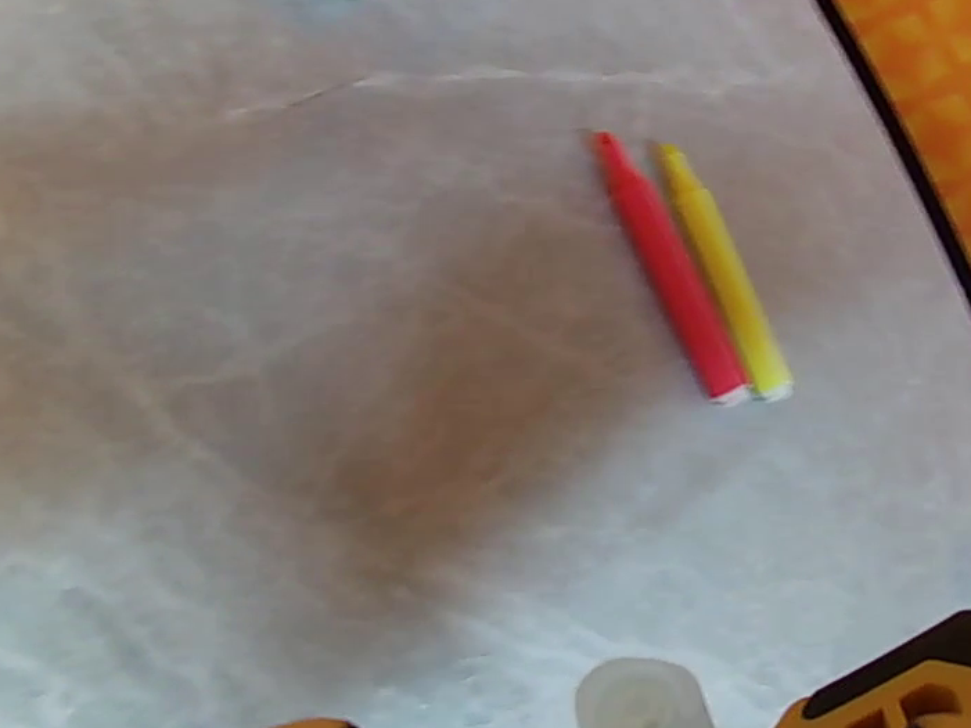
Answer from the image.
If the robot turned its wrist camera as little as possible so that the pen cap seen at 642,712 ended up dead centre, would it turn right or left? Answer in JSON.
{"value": "right"}

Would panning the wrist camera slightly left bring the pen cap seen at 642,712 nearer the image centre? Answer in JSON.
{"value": "no"}

